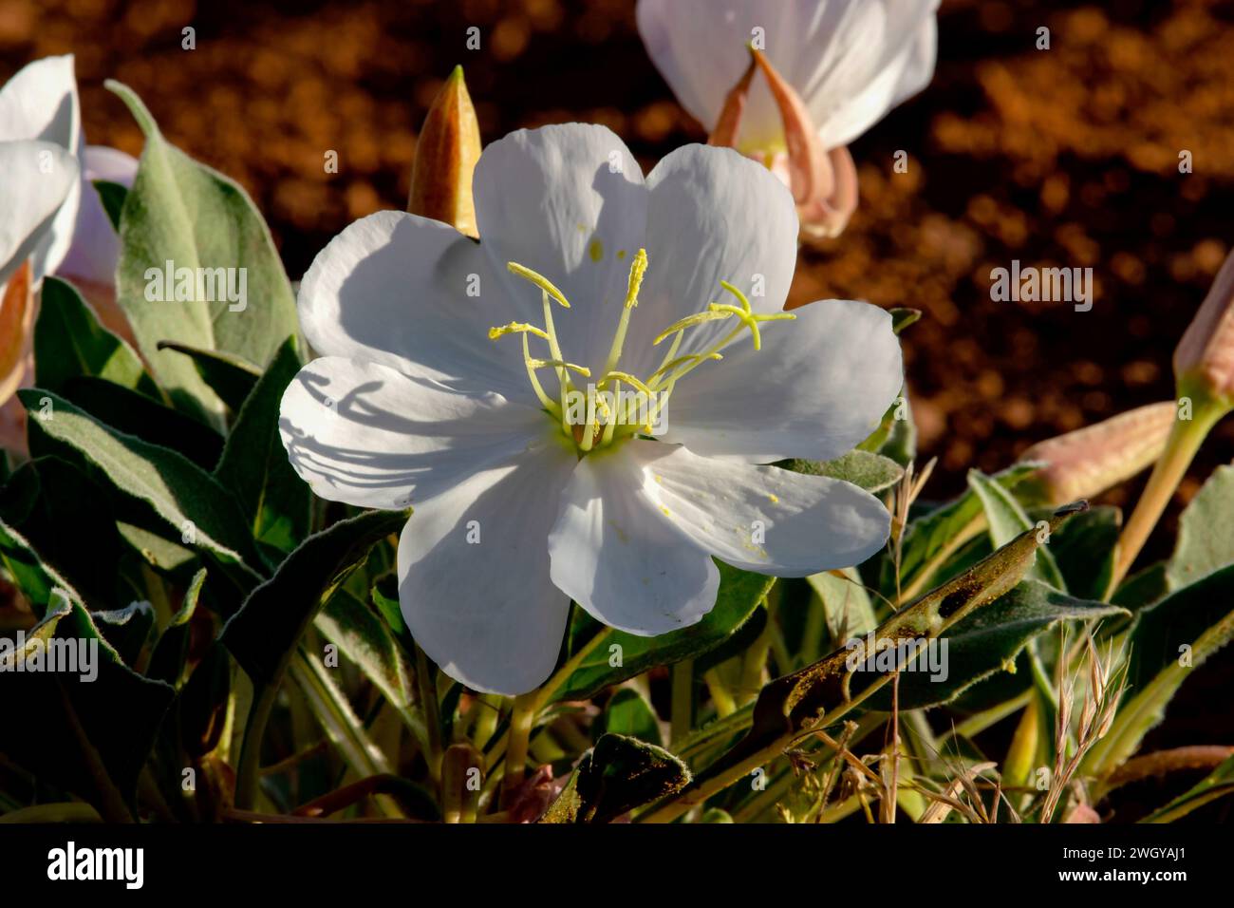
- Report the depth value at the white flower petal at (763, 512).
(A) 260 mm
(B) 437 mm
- (A)
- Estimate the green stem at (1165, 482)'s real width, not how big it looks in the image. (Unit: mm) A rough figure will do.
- 4 mm.
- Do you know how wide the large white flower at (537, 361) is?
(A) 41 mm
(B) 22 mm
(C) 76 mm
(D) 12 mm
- (C)
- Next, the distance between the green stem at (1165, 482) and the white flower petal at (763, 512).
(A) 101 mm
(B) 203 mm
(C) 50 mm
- (A)
